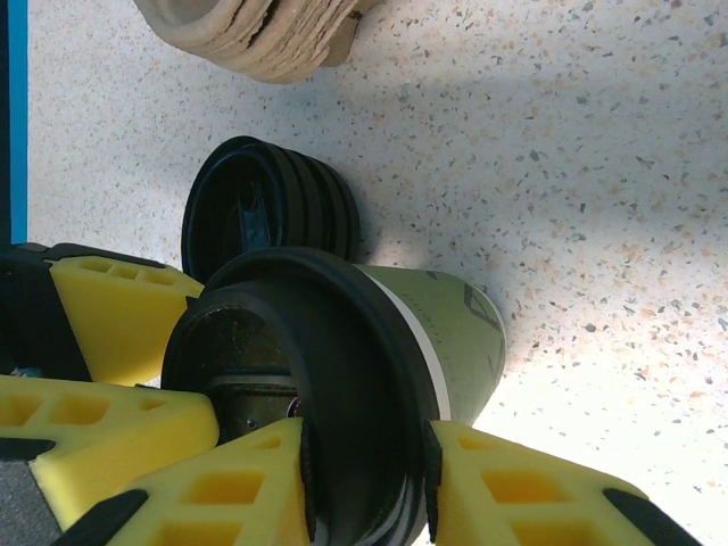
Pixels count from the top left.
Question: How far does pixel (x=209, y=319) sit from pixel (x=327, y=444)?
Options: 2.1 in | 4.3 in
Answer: 2.1 in

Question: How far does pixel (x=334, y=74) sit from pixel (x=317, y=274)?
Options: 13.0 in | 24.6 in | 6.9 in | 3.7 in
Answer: 6.9 in

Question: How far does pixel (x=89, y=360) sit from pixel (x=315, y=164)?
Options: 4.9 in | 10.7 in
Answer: 4.9 in

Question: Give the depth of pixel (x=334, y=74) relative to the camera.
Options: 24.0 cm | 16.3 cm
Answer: 24.0 cm

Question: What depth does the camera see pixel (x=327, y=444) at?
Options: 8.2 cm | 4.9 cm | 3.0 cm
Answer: 8.2 cm

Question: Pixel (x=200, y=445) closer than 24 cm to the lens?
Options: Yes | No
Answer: Yes

